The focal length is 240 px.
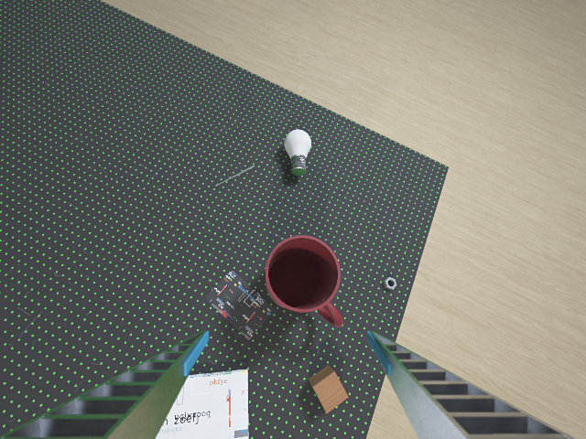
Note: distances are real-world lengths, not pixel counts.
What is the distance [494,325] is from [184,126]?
1347 millimetres

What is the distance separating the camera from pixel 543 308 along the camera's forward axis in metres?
1.07

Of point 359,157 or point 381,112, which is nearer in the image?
point 359,157

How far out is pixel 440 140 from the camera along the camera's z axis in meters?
1.31

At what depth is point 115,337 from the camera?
320 millimetres

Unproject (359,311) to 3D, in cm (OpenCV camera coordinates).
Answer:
(10.0, 13.8, 36.3)

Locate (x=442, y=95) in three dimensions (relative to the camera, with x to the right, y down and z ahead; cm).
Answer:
(88.3, -73.1, 142.6)

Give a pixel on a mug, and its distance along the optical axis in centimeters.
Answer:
[304, 277], 36.7 centimeters

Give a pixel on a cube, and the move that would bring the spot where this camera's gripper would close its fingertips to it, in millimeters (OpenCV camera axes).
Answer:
(328, 389), offset (46, 137, 148)

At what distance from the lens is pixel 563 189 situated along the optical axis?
50.92 inches

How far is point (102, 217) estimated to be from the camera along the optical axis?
0.37m

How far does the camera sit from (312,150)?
1.466ft

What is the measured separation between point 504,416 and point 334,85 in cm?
153.2

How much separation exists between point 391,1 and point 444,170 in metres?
1.90

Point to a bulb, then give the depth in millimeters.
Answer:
[298, 150], 398 millimeters

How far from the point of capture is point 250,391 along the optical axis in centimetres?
31.6

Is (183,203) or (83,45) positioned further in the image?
(83,45)

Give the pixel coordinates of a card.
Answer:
[240, 304]

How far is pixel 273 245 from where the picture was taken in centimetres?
38.2

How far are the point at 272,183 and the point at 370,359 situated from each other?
1.011ft

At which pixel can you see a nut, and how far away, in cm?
(386, 283), 37.3 cm

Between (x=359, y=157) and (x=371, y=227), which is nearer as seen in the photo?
(x=371, y=227)
